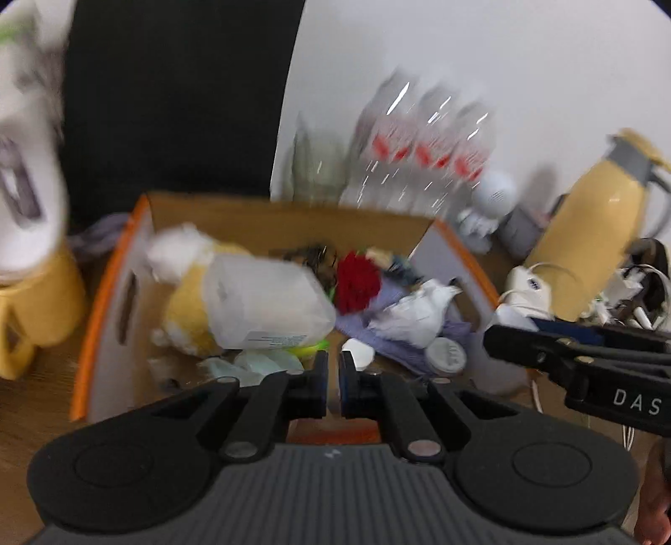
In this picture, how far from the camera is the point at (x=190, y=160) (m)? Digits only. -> 0.284
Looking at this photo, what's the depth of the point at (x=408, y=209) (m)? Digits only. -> 0.456
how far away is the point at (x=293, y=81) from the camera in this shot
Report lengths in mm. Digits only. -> 336
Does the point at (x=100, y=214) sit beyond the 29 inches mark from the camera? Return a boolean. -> false
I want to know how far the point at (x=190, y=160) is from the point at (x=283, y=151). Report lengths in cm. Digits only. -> 15.0
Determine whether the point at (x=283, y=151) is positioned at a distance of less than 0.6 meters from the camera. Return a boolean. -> true
